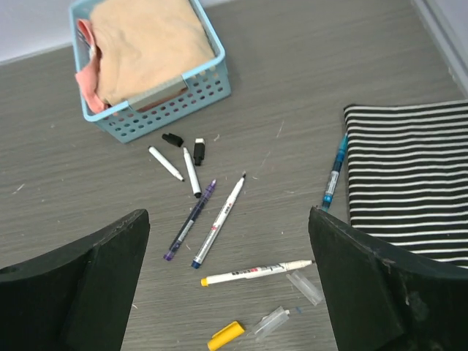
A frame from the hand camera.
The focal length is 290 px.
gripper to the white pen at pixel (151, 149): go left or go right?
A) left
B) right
A
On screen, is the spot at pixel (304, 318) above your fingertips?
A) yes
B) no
B
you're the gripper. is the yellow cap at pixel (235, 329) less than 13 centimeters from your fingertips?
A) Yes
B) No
B
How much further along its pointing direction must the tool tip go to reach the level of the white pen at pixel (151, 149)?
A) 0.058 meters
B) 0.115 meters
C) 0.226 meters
C
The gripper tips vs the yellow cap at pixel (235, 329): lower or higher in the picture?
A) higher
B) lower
A
